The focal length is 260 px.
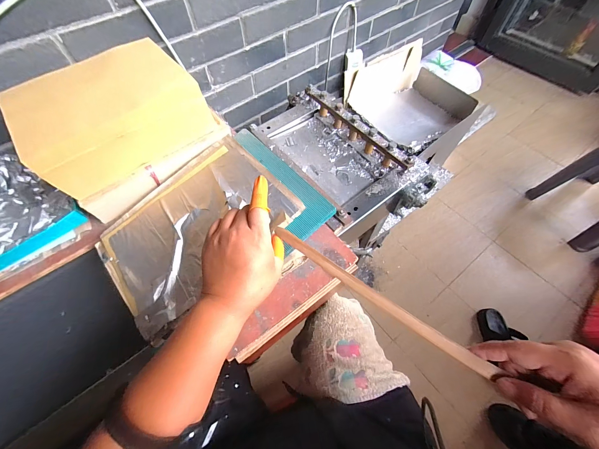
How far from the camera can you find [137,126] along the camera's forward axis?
0.38 m

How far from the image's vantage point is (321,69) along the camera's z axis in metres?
0.87

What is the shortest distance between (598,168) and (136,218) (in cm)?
174.7

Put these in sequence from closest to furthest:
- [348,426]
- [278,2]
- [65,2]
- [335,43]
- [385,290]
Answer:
1. [348,426]
2. [65,2]
3. [278,2]
4. [335,43]
5. [385,290]

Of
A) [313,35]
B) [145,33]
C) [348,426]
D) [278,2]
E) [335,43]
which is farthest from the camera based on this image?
[335,43]

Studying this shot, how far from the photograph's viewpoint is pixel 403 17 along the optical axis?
3.114ft

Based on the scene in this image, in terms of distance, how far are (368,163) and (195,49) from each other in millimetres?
455

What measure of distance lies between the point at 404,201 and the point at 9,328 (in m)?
0.70

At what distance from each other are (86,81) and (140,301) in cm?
35.1

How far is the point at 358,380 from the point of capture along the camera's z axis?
40.9 cm

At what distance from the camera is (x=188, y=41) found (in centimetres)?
55.6

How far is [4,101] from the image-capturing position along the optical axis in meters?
0.39

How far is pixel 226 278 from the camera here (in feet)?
0.88

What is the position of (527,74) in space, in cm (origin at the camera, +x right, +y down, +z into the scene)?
(146.2, -96.1, 167.5)

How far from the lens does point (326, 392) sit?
41.7cm

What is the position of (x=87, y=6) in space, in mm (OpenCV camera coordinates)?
(-348, -358, 430)

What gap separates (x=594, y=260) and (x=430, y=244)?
2.094 ft

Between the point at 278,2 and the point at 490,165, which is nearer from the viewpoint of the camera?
the point at 278,2

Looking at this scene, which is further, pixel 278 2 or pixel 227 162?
pixel 278 2

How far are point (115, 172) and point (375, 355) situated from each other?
1.698 ft

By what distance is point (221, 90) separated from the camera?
68.9 cm

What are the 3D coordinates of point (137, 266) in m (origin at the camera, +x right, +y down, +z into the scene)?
(-0.240, 0.062, 0.388)

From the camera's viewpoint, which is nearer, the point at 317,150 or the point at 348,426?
the point at 348,426
